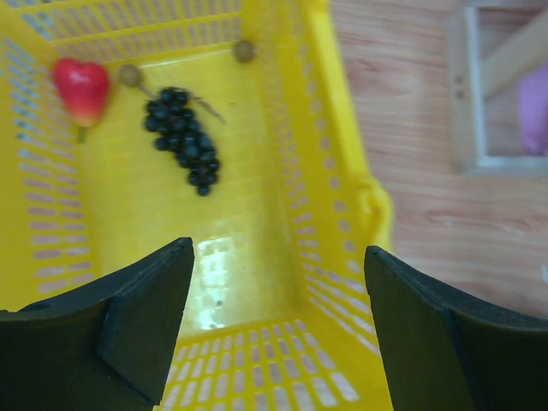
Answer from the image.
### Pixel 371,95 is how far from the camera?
I'd say 476 millimeters.

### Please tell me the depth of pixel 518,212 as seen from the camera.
468 millimeters or so.

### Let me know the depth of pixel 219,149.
449 millimeters from the camera.

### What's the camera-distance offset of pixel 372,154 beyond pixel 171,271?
343 millimeters, approximately.

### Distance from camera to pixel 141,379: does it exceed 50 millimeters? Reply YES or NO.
YES

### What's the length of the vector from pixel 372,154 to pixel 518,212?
roughly 225 millimeters

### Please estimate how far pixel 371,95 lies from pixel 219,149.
I'd say 228 millimeters.

